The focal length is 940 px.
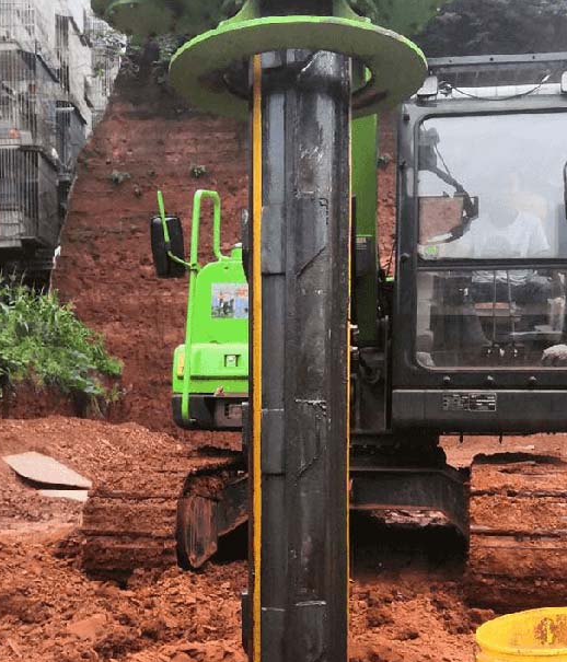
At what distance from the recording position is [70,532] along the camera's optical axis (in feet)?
19.3

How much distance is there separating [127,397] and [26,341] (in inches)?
148

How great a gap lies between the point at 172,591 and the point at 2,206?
1947 centimetres

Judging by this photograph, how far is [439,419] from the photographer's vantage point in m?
4.85

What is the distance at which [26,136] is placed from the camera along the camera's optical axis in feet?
75.6

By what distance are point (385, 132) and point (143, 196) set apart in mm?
5103

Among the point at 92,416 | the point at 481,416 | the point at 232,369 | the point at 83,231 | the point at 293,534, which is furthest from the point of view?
the point at 83,231

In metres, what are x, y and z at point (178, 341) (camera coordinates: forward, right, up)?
(18.03, -2.00, -0.21)

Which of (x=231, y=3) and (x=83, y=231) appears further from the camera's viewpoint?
(x=83, y=231)

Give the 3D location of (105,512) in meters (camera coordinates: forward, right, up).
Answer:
(5.09, -0.97, -0.99)

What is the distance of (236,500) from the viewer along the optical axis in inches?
218

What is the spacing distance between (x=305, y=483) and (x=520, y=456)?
2.70 metres

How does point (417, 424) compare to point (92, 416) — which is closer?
point (417, 424)

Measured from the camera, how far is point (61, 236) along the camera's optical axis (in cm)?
1944

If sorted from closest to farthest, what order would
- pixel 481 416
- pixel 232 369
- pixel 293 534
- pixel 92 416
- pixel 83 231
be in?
pixel 293 534 → pixel 481 416 → pixel 232 369 → pixel 92 416 → pixel 83 231

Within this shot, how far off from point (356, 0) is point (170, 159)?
17.2 m

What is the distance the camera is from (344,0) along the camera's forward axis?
2.81m

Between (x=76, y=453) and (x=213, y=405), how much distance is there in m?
5.55

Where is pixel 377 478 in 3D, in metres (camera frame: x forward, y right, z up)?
(5.26, 0.52, -0.83)

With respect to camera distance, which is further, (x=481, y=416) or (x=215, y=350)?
(x=215, y=350)

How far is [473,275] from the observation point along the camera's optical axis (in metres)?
4.91

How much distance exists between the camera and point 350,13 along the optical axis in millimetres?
2817

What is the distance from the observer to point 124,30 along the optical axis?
3275mm
